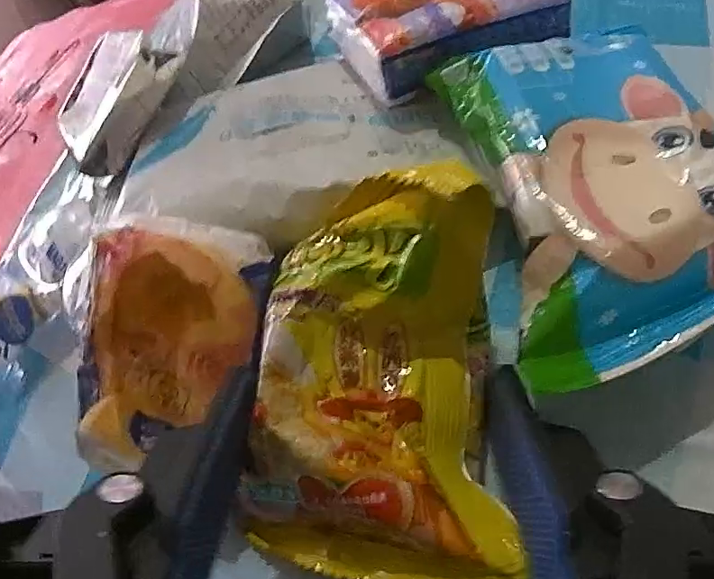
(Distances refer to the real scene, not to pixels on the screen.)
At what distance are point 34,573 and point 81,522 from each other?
12mm

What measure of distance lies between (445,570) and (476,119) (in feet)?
0.355

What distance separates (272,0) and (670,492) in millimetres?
224

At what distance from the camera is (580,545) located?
0.215ft

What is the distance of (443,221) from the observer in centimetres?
11.4

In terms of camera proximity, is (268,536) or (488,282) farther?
(488,282)

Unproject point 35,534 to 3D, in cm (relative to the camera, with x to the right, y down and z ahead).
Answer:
(-4.9, 3.8, 6.8)

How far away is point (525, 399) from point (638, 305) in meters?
0.029

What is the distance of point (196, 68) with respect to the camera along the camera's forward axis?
199 mm

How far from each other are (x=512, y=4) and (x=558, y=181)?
0.268 ft

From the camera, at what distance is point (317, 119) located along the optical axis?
170 millimetres

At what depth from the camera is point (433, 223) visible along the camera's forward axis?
11.4cm

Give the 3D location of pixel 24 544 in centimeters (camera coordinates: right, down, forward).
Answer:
(-5.0, 3.9, 6.6)

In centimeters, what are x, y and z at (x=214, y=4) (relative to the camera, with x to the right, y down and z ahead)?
(-6.7, -12.9, 22.3)

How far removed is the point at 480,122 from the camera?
0.447ft

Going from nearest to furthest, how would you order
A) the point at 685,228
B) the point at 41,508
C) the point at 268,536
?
the point at 685,228, the point at 268,536, the point at 41,508

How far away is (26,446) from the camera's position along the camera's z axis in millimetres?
193

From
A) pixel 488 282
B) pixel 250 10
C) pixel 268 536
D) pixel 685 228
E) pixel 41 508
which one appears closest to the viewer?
pixel 685 228

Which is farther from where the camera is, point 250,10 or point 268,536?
point 250,10

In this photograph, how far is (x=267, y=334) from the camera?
0.116m

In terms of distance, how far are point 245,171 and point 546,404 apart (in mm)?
102

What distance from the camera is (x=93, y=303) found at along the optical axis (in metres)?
0.139

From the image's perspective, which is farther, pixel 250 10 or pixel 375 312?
pixel 250 10
